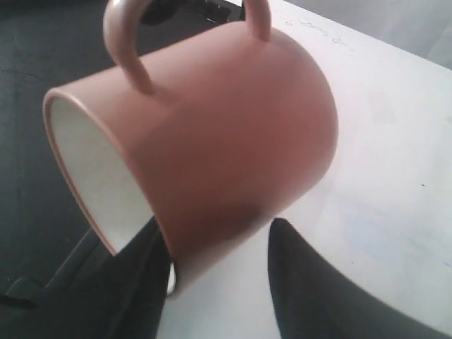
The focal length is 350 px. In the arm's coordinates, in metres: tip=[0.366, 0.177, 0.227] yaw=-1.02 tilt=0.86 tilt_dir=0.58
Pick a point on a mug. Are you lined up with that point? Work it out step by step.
Mug: at (209, 131)
Going straight down, the gripper lands at: (223, 247)
Offset right in the image ≈ -0.004 m
Offset up in the image ≈ 0.024 m
Image right, in the arm's axes = (cos(yaw), sin(yaw)) = (cos(-1.02), sin(-1.02)) = (0.523, -0.852)
Image up, in the arm's axes = (-sin(yaw), cos(yaw)) = (0.852, 0.523)
Move = offset right × image right + offset up × image up = -0.004 × (0.523, -0.852) + 0.024 × (0.852, 0.523) = (0.018, 0.016) m
Target = tip + move = (0.366, 0.177) + (0.018, 0.016) = (0.384, 0.193) m
Distance to move = √(0.018² + 0.016²) = 0.024 m
Lined up (within 0.02 m)? 0.024 ≥ 0.02, so no
